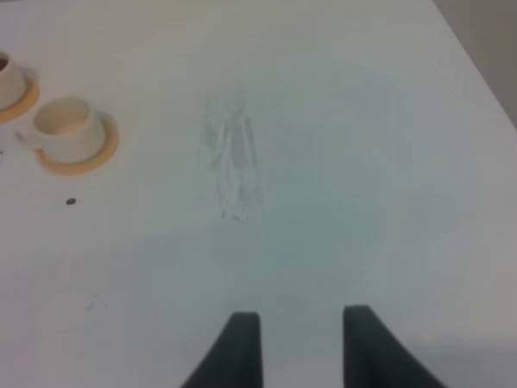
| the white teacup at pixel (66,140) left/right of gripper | left |
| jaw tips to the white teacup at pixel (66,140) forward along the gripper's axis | 32.9 cm |
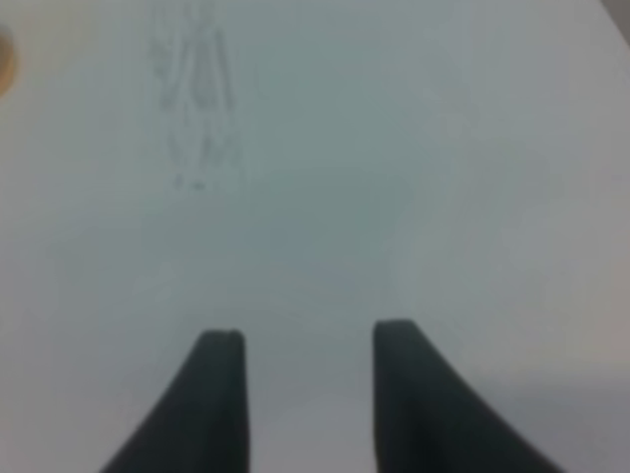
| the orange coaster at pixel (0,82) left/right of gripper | left |
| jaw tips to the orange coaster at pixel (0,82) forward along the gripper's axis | 36.3 cm |
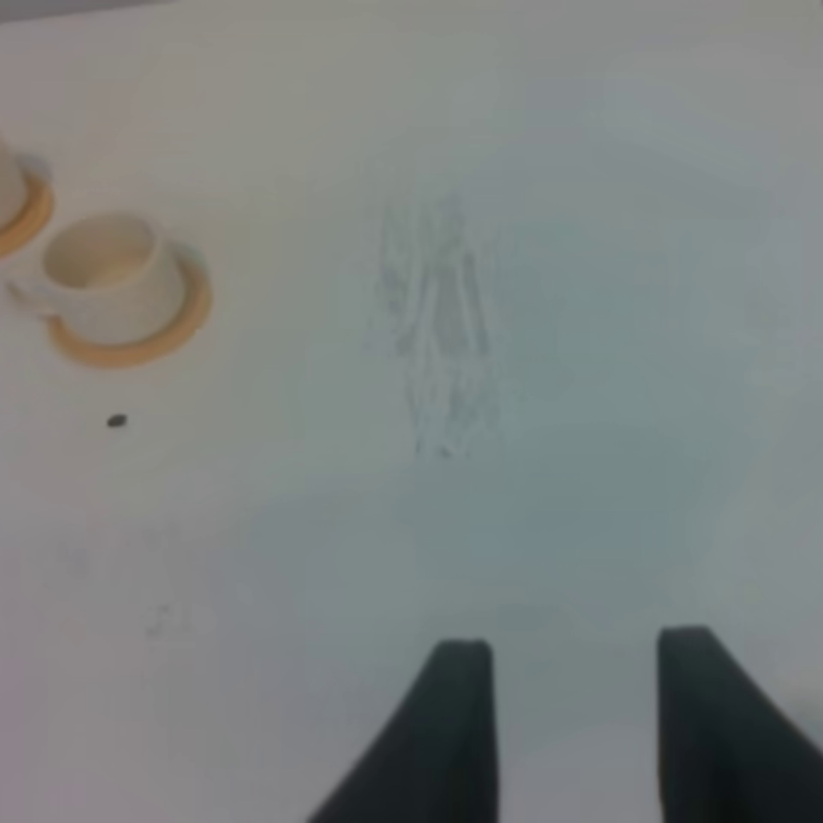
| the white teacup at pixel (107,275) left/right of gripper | left |
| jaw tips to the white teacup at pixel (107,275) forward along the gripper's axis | 37.5 cm |
